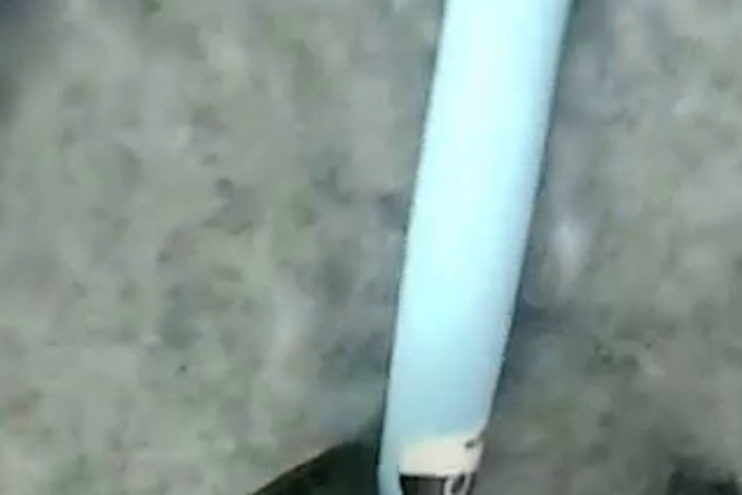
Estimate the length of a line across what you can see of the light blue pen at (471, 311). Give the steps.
Real size: about 1.1 cm
Opposite edges: (401, 301), (511, 318)
Size in pixels = sqrt((511 - 401)^2 + (318 - 301)^2) = 111 px
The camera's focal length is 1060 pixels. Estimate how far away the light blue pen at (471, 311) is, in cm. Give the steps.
Depth = focal length * real size / size in pixels = 1060 * 1.1 / 111 = 10.5 cm
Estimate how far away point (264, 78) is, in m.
0.099
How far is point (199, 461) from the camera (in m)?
0.119
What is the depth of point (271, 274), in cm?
10.8
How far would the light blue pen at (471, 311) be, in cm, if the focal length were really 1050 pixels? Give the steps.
Depth = focal length * real size / size in pixels = 1050 * 1.1 / 111 = 10.4 cm
